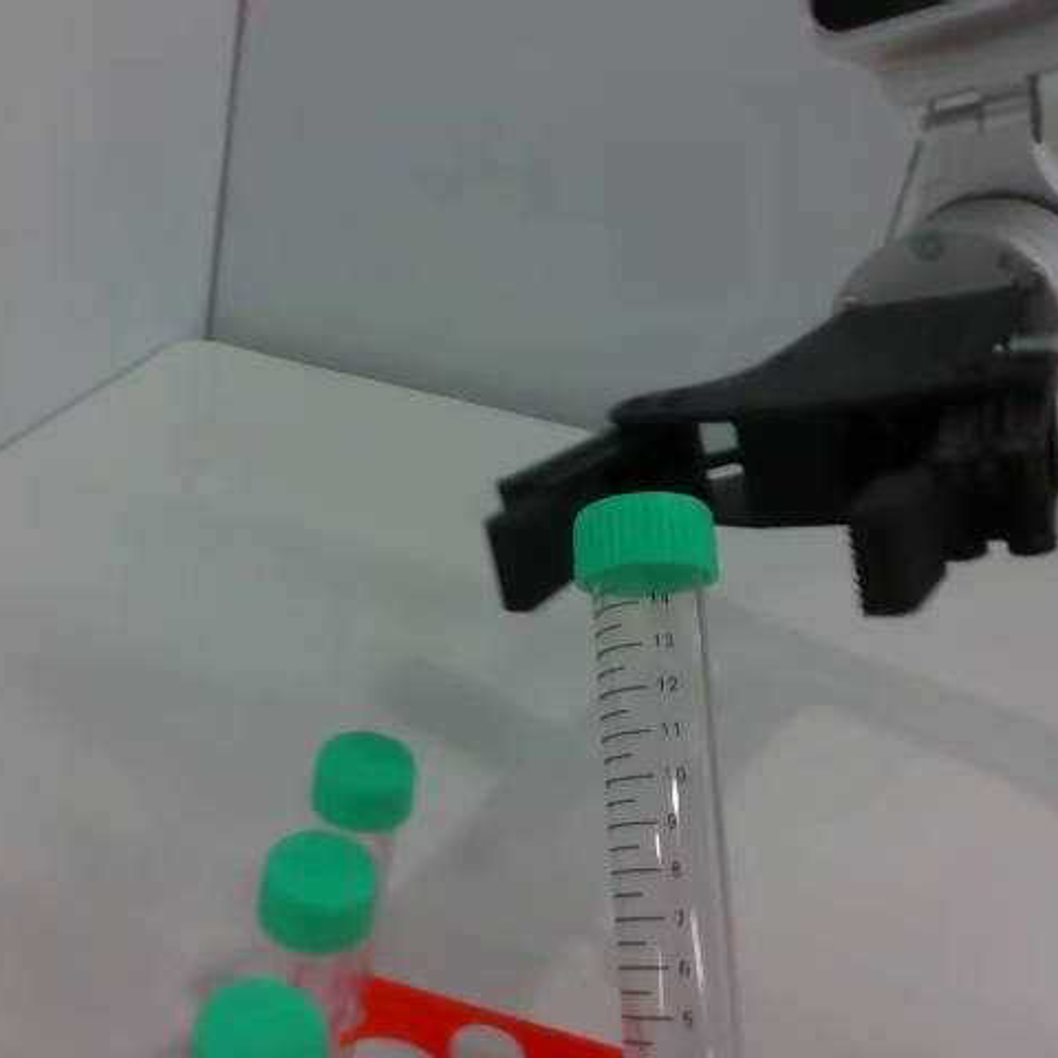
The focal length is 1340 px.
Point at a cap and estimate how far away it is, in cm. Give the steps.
Position in the image: (318, 898)
Edges: (306, 953), (330, 834)
Size in the image = sqrt((330 - 306)**2 + (953 - 834)**2) = 121 px
Physical size ~ 2.1 cm
Depth = focal length * physical size / size in the image = 1340 * 2.1 / 121 = 23.3 cm
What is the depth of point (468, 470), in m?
0.698
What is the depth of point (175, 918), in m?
0.381
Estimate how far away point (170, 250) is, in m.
0.731
